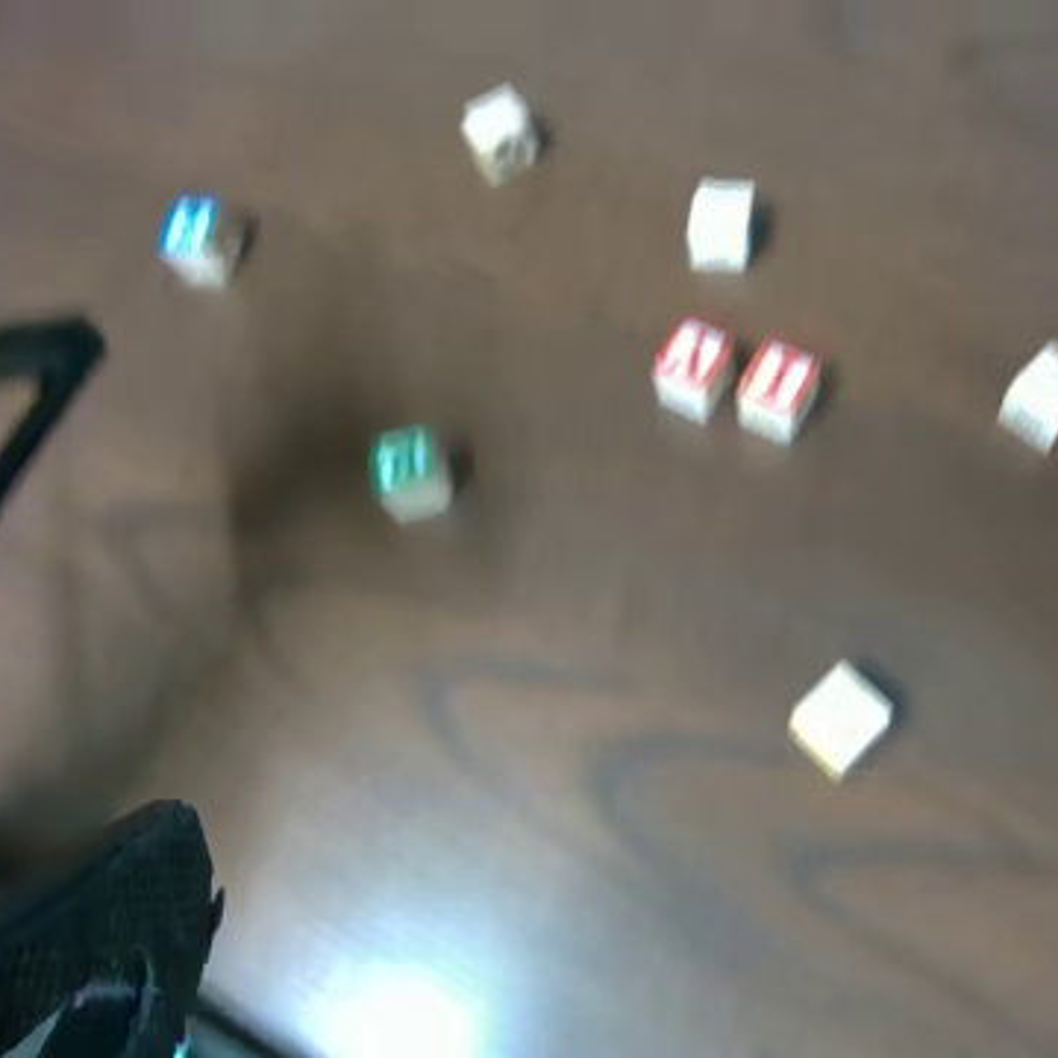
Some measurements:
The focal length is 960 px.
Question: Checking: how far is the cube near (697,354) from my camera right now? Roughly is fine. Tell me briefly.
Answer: Maybe 476 millimetres.

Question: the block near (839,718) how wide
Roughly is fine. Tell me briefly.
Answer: Around 39 millimetres, I'd say.

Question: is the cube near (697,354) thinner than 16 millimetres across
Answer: No

